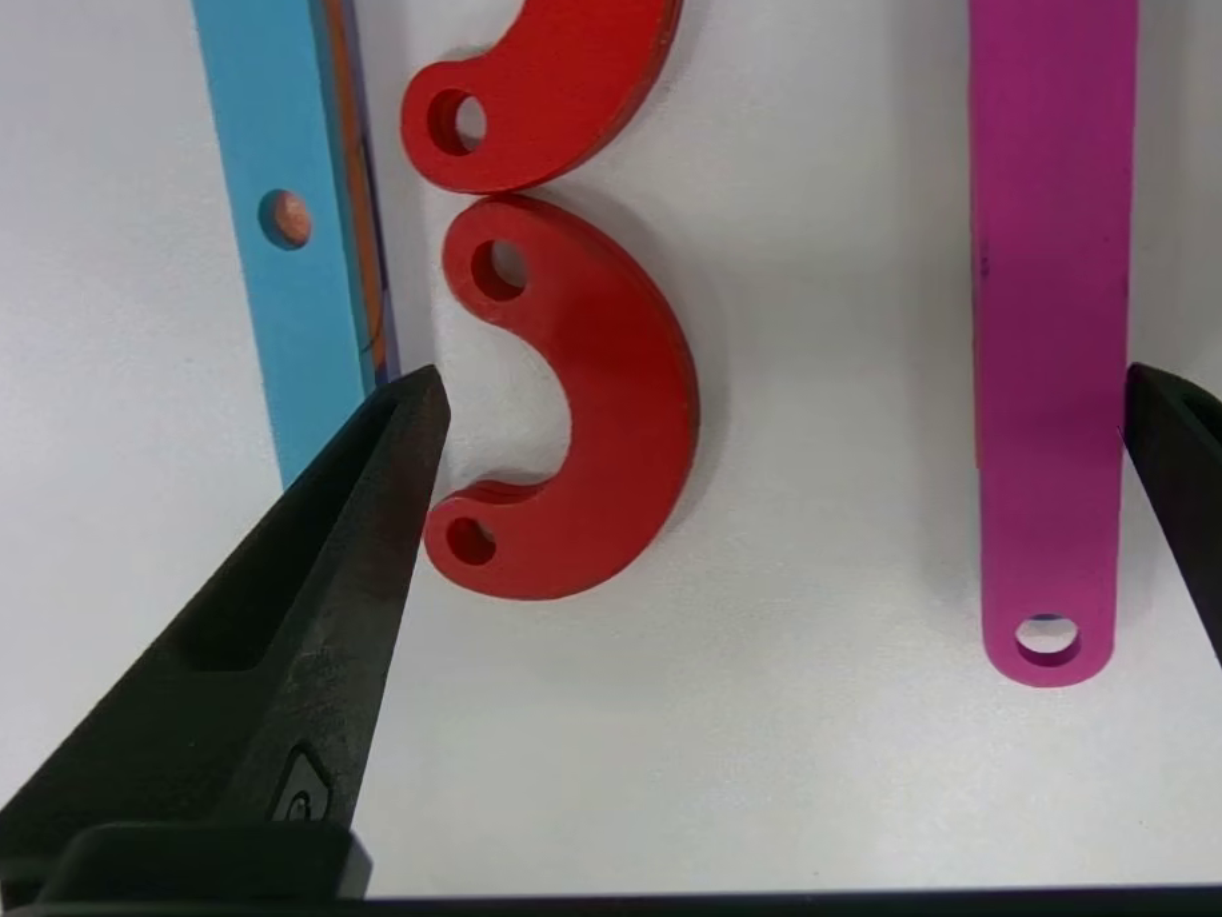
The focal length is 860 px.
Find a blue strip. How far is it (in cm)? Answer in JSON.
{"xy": [279, 34], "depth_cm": 12.7}
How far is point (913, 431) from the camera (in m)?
0.139
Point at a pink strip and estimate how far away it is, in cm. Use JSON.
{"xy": [1049, 0], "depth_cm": 10.8}
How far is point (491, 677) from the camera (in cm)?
17.6
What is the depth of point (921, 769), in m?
0.161
